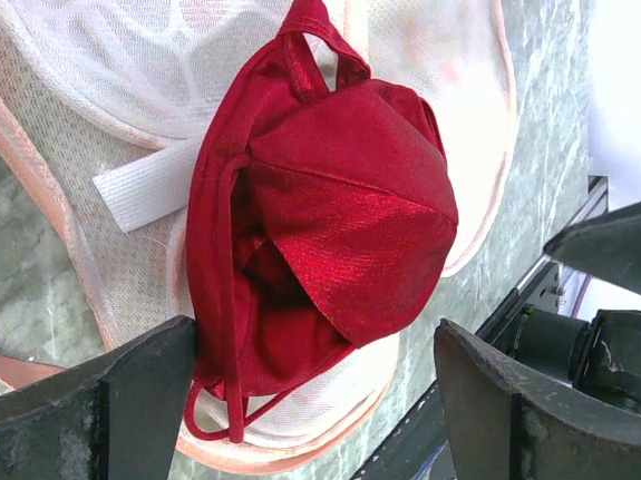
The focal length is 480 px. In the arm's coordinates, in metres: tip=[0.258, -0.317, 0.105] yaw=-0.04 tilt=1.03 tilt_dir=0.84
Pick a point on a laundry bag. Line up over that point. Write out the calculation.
Laundry bag: at (89, 82)
Going straight down, the gripper lands at: (261, 312)
Error right in the picture: about -0.035 m
Error up in the picture: about 0.077 m
Picture right, in the arm's axes = (cos(yaw), sin(yaw)) = (cos(-0.04), sin(-0.04)) = (0.999, -0.040)
Picture up, in the arm's axes = (-sin(yaw), cos(yaw)) = (0.040, 0.999)
Move = error right * picture right + error up * picture up = -0.035 * (0.999, -0.040) + 0.077 * (0.040, 0.999) = (-0.032, 0.078) m
Goal = tip + move = (0.258, -0.317) + (-0.032, 0.078) = (0.226, -0.239) m
Distance to move = sqrt((-0.032)^2 + 0.078^2) = 0.084 m
Already lined up (within 0.02 m)? 0.084 >= 0.02, so no
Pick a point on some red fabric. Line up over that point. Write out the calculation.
Red fabric: at (322, 217)
Going straight down, the gripper lands at: (261, 312)
Error right in the picture: about 0.008 m
Error up in the picture: about 0.033 m
Picture right, in the arm's axes = (cos(yaw), sin(yaw)) = (cos(-0.04), sin(-0.04)) = (0.999, -0.040)
Picture up, in the arm's axes = (-sin(yaw), cos(yaw)) = (0.040, 0.999)
Move = error right * picture right + error up * picture up = 0.008 * (0.999, -0.040) + 0.033 * (0.040, 0.999) = (0.009, 0.033) m
Goal = tip + move = (0.258, -0.317) + (0.009, 0.033) = (0.267, -0.284) m
Distance to move = sqrt(0.009^2 + 0.033^2) = 0.034 m
Already lined up (within 0.02 m)? 0.034 >= 0.02, so no
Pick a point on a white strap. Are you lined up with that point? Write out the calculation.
White strap: at (142, 188)
Going straight down, the gripper lands at: (261, 312)
Error right in the picture: about -0.016 m
Error up in the picture: about 0.041 m
Picture right, in the arm's axes = (cos(yaw), sin(yaw)) = (cos(-0.04), sin(-0.04)) = (0.999, -0.040)
Picture up, in the arm's axes = (-sin(yaw), cos(yaw)) = (0.040, 0.999)
Move = error right * picture right + error up * picture up = -0.016 * (0.999, -0.040) + 0.041 * (0.040, 0.999) = (-0.014, 0.042) m
Goal = tip + move = (0.258, -0.317) + (-0.014, 0.042) = (0.244, -0.275) m
Distance to move = sqrt((-0.014)^2 + 0.042^2) = 0.044 m
Lined up (within 0.02 m)? 0.044 >= 0.02, so no
